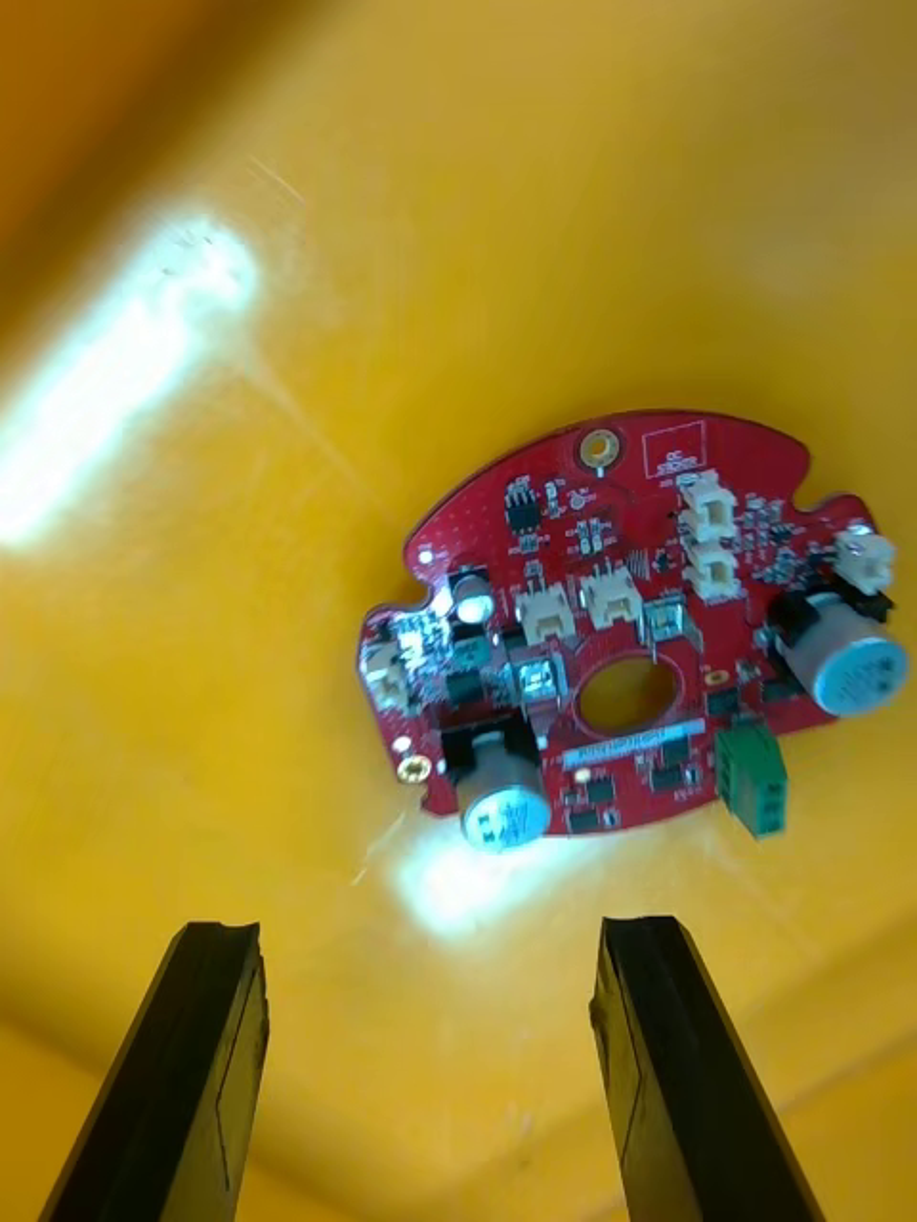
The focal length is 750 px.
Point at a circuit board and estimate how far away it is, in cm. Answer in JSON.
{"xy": [564, 558], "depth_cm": 12.6}
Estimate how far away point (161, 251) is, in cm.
11.2
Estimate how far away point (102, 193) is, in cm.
10.6
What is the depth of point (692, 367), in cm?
12.4
